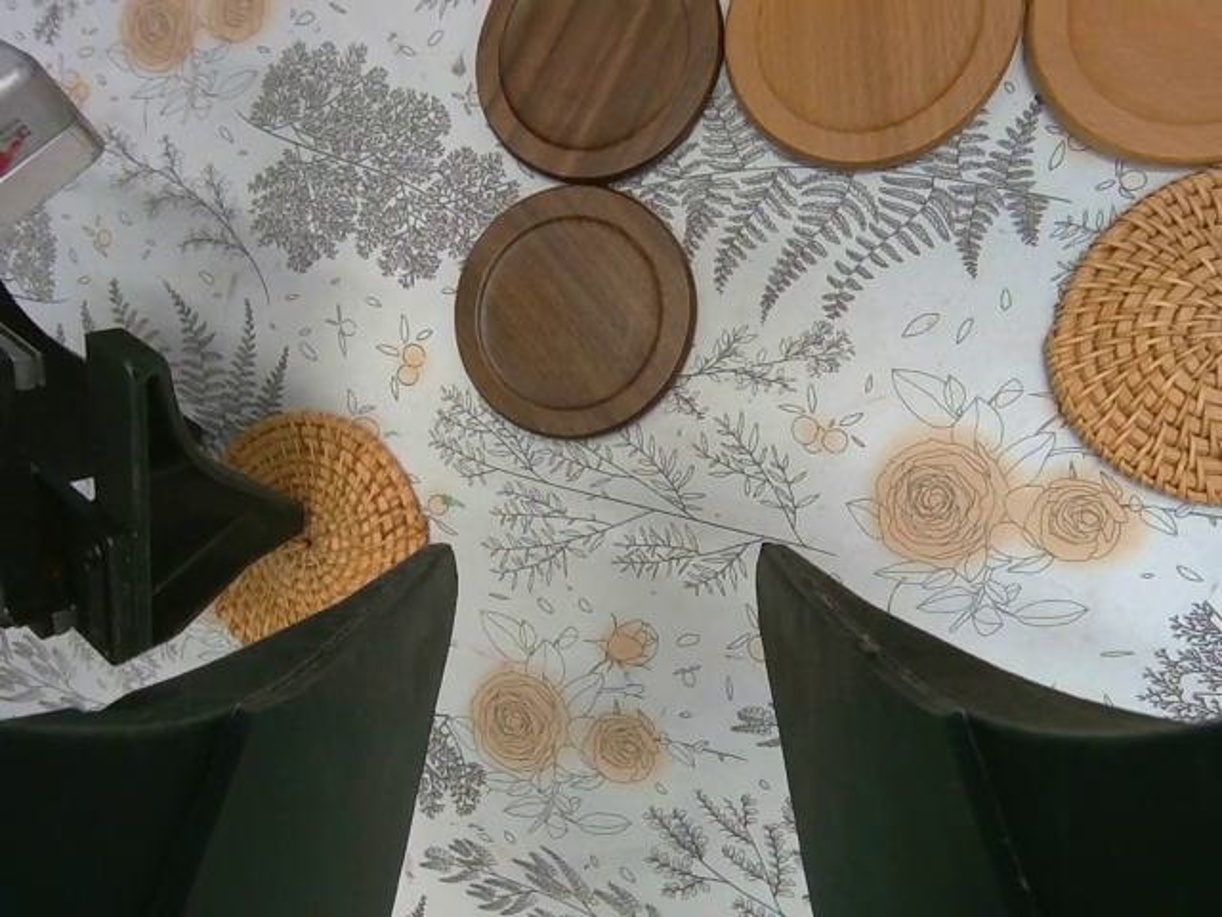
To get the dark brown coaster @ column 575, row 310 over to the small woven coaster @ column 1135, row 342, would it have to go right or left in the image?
Right.
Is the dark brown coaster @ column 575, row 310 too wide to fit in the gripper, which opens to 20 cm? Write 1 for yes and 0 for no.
0
